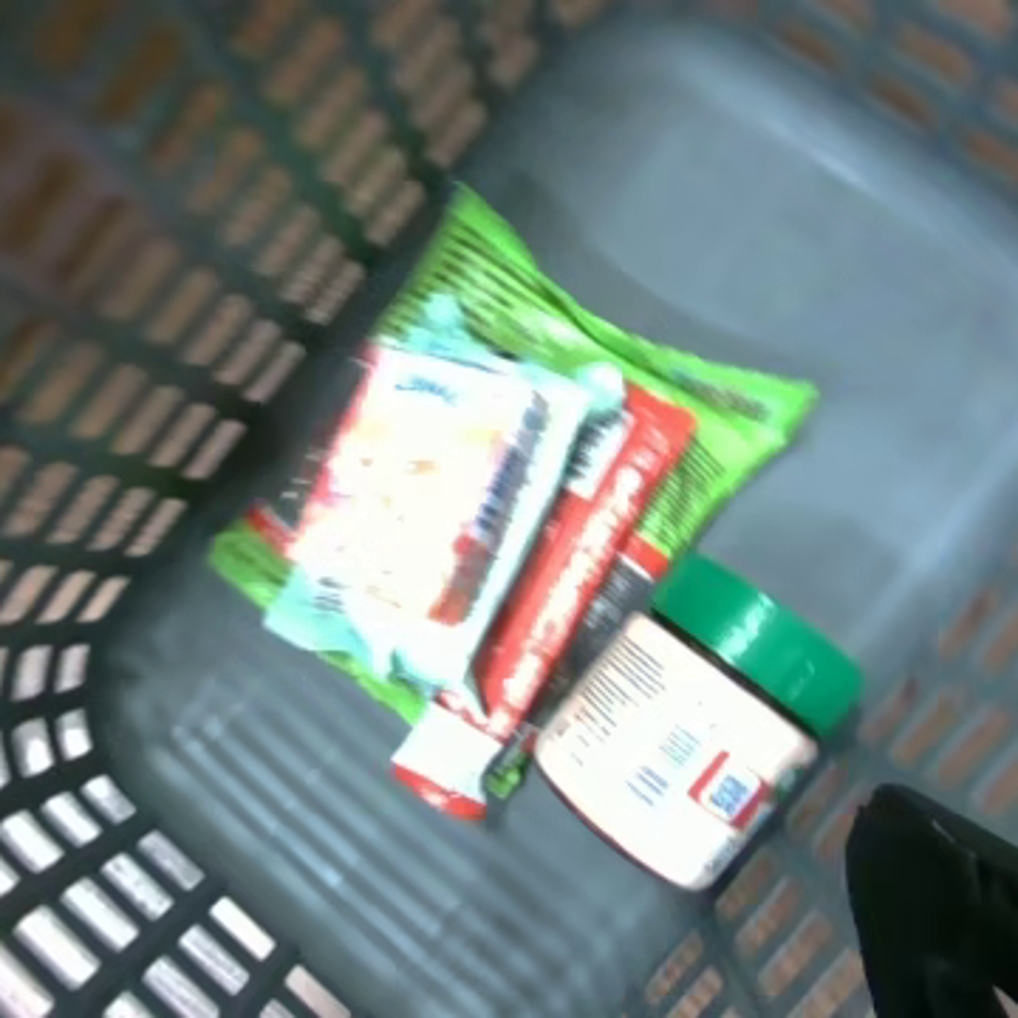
Toward the ribbed green lid: must the green packet shift left or right in the frame?
Answer: right
To put the ribbed green lid at the green packet, which way in the frame must it move? Answer with up or down.
Answer: up
Quick check: is the ribbed green lid more than 4.9 cm wide? Reply YES or NO.
Answer: NO
